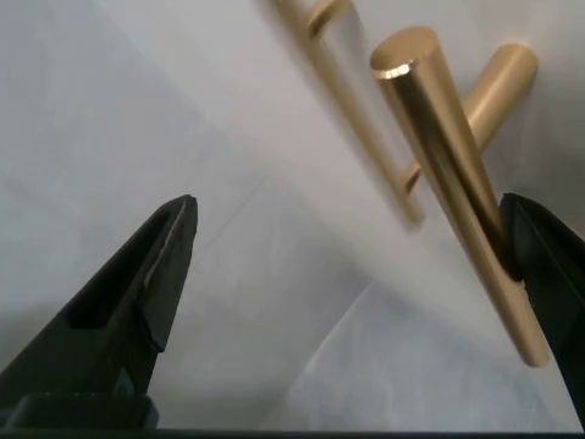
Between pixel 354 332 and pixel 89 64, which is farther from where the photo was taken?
pixel 354 332

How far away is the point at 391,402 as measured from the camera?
704mm

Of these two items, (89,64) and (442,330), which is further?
(442,330)

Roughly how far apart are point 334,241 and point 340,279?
96 millimetres

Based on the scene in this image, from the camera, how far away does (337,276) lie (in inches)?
30.30

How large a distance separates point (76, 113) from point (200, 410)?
0.538 m

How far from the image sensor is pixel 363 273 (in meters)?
0.802

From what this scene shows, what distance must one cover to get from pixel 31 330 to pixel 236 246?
284 mm

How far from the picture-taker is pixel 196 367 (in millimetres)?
687

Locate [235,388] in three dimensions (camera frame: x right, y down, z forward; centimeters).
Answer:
(-10.5, 31.2, 74.8)

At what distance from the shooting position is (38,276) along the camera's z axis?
0.511 meters

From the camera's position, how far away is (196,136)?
533 millimetres

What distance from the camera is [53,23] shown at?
0.420m

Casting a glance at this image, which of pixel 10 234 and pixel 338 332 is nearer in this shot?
pixel 10 234

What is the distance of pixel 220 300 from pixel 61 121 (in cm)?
33.9

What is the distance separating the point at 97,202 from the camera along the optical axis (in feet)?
1.670

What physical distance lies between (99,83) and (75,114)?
0.143ft

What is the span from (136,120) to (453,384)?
24.73 inches

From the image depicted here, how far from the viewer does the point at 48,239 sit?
50.0 cm

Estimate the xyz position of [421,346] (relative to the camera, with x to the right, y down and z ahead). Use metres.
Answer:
(0.238, 0.234, 0.721)

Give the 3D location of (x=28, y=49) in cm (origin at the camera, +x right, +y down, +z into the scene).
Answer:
(-26.6, -17.2, 42.0)
